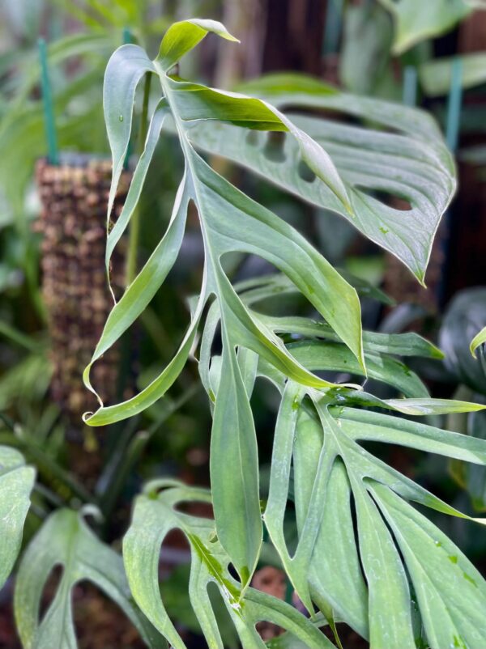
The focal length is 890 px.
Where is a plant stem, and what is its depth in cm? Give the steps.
Pixel: (136, 212)
Edge pixels: (128, 285), (149, 73)
Span in pixels = √((149 − 128)² + (285 − 73)²) = 213 px
True span ≈ 19.0 cm
Depth = focal length × true span / span in pixels = 890 × 19.0 / 213 = 79.4 cm
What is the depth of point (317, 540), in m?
0.589
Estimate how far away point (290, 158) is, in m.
0.787
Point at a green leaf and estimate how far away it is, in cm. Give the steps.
Pixel: (352, 159)
Edge pixels: (194, 123), (445, 205)
Span in pixels = √((445 − 194)² + (205 − 123)²) = 264 px
True span ≈ 23.1 cm
Depth = focal length × true span / span in pixels = 890 × 23.1 / 264 = 77.9 cm
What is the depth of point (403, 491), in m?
0.611
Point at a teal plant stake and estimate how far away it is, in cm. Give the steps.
Pixel: (47, 106)
Edge pixels: (40, 38), (55, 164)
Span in pixels = √((55 − 40)² + (164 − 38)²) = 127 px
True span ≈ 12.3 cm
Depth = focal length × true span / span in pixels = 890 × 12.3 / 127 = 86.2 cm
